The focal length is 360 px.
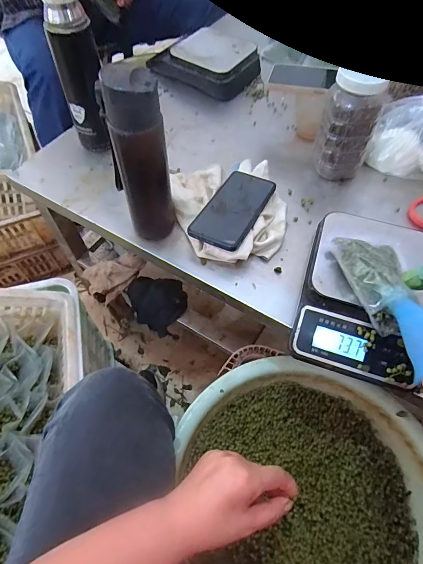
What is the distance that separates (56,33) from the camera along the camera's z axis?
0.500 m

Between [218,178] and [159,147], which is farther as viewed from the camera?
[218,178]

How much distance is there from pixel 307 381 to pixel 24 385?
463 millimetres

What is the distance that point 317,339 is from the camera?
42.6cm

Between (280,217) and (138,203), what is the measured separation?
0.717 feet

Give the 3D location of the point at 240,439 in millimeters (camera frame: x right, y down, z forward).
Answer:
(43, 234, 527)

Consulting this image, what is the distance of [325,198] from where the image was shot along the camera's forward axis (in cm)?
58.4

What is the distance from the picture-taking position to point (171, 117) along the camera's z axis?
0.717 metres

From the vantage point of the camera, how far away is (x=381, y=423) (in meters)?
0.536

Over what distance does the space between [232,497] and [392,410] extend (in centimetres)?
30.7

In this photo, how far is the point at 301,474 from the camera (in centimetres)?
51.5

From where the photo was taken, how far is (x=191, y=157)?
0.643 m

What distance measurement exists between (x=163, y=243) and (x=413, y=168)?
0.432m

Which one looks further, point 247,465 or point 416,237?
point 416,237

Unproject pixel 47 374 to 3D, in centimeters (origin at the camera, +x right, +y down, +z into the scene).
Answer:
(-27.8, 15.8, 60.2)

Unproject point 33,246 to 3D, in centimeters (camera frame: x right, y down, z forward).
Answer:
(-46.4, -9.2, 92.4)

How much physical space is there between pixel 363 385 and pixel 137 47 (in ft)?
3.802

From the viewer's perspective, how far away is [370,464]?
0.526 m

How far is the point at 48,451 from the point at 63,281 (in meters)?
0.389

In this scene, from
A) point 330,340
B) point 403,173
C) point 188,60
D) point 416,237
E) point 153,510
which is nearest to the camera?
point 153,510

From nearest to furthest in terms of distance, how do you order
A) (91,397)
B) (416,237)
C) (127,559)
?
1. (127,559)
2. (91,397)
3. (416,237)

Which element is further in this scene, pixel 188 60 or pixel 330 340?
pixel 188 60

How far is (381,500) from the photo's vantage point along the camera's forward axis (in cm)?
51.4
